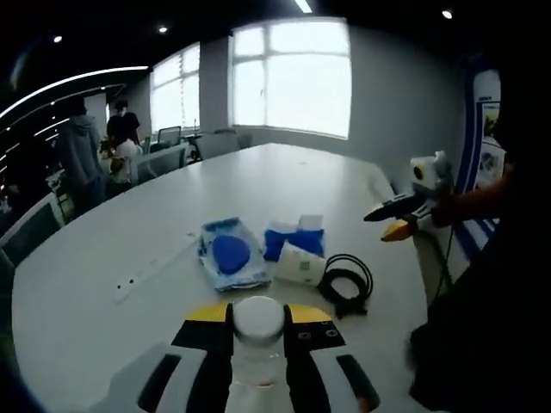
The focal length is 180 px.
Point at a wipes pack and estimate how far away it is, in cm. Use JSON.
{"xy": [231, 255], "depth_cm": 37.9}
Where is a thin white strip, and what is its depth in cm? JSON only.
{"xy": [155, 271], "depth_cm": 34.0}
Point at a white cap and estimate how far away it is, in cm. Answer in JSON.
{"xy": [258, 320], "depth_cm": 9.1}
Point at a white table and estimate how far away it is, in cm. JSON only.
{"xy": [284, 185], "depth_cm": 74.0}
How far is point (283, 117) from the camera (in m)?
2.365
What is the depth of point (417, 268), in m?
0.341
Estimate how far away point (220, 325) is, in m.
0.079
